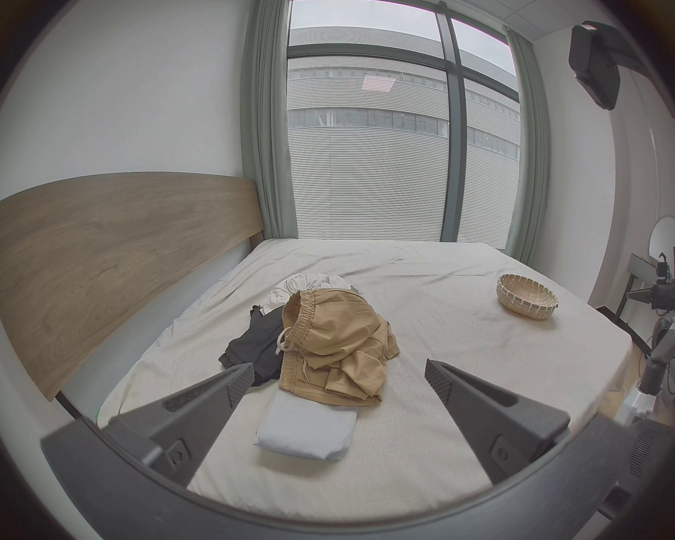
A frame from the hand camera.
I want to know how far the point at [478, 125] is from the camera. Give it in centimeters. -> Approx. 110.0 centimeters.
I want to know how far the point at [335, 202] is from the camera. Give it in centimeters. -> Approx. 145.5 centimeters.
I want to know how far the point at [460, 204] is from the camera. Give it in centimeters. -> Approx. 136.0 centimeters.
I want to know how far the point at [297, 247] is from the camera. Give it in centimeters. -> Approx. 120.4 centimeters.
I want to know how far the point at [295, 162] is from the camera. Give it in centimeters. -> Approx. 133.5 centimeters.
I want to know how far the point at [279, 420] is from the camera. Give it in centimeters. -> Approx. 24.0 centimeters.
